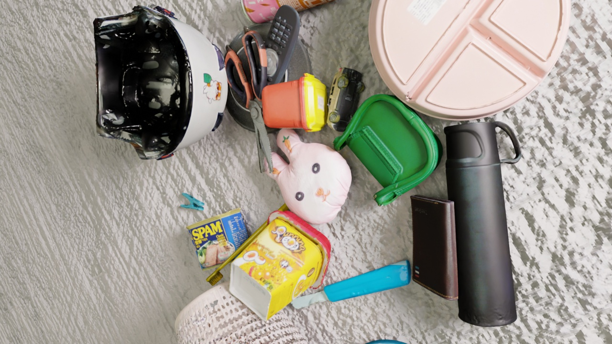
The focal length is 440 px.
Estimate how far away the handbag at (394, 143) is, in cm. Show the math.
Opposite edges: (359, 106), (420, 183)
Real span ≈ 13.2 cm
Span in the image = √((420 − 359)² + (183 − 106)²) = 98 px
Depth = focal length × real span / span in the image = 440 × 13.2 / 98 = 59.3 cm
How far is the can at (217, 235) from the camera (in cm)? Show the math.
Opposite edges: (195, 250), (248, 232)
Real span ≈ 9.6 cm
Span in the image = √((248 − 195)² + (250 − 232)²) = 56 px
Depth = focal length × real span / span in the image = 440 × 9.6 / 56 = 75.4 cm
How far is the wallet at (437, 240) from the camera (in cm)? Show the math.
Opposite edges: (433, 197), (435, 293)
Real span ≈ 12.6 cm
Span in the image = √((435 − 433)² + (293 − 197)²) = 96 px
Depth = focal length × real span / span in the image = 440 × 12.6 / 96 = 57.8 cm
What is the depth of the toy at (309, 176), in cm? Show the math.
Opposite edges: (271, 154), (348, 191)
Real span ≈ 13.2 cm
Span in the image = √((348 − 271)² + (191 − 154)²) = 85 px
Depth = focal length × real span / span in the image = 440 × 13.2 / 85 = 68.3 cm
